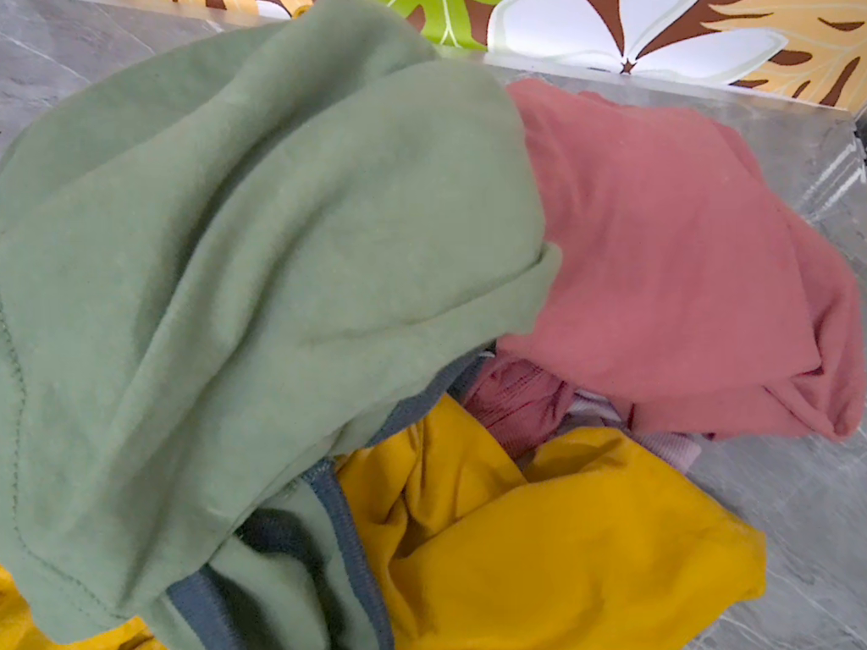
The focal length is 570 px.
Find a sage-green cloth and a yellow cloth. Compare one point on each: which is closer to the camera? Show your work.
Sage-green cloth: pixel (255, 231), depth ≈ 15.0 cm
Yellow cloth: pixel (554, 573), depth ≈ 21.1 cm
Comparison: 15.0 < 21.1
Answer: sage-green cloth
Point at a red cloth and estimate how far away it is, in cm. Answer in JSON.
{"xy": [700, 319], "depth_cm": 27.3}
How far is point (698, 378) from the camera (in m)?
0.271
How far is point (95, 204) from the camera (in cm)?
14.0
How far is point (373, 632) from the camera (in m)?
0.181
